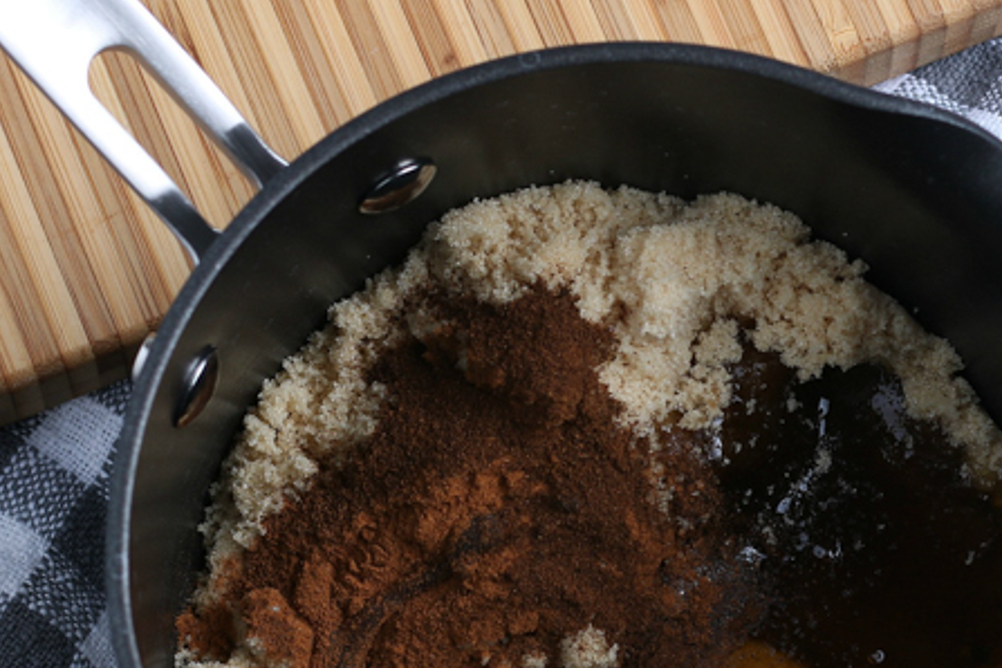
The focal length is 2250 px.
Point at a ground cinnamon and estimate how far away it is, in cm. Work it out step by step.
Location: (480, 532)
Edge pixels: (209, 657), (700, 456)
Apparent size = √((700 − 209)² + (657 − 456)²) = 531 px
Physical size ≈ 8.8 cm
Distance = focal length × physical size / apparent size = 2250 × 8.8 / 531 = 37.3 cm
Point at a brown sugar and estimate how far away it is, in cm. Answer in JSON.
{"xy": [514, 494], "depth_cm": 37.5}
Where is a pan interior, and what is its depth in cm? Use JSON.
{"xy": [678, 146], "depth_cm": 38.1}
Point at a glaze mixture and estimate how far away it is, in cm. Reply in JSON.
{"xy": [631, 619], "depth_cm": 37.7}
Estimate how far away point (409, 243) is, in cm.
38.8
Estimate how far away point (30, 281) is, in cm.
38.7
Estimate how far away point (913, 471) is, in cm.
39.1
